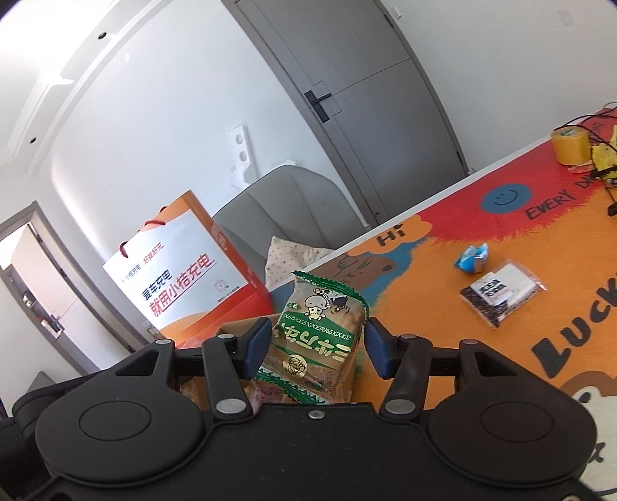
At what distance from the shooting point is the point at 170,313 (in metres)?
0.454

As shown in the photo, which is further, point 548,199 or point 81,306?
point 81,306

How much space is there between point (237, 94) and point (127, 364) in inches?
76.36

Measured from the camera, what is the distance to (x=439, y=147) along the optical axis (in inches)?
70.13

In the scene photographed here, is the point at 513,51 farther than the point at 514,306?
Yes

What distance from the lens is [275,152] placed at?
1811 millimetres

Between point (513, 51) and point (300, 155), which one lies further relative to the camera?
point (300, 155)

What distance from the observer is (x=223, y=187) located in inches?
75.09

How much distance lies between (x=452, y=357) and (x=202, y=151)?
2.032 metres

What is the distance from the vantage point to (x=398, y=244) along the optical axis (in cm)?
47.4

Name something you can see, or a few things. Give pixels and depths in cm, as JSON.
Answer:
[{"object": "green biscuit pack", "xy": [320, 332], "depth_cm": 12.5}]

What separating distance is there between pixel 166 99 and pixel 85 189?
112.1 cm

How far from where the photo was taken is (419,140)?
1769mm

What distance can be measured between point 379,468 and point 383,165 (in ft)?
6.488

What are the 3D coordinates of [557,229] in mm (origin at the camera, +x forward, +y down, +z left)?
(276, -32, -313)

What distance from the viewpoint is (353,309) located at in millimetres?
129

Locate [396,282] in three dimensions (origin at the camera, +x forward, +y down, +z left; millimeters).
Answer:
(397, 41, -113)

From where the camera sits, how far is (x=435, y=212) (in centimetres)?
48.2
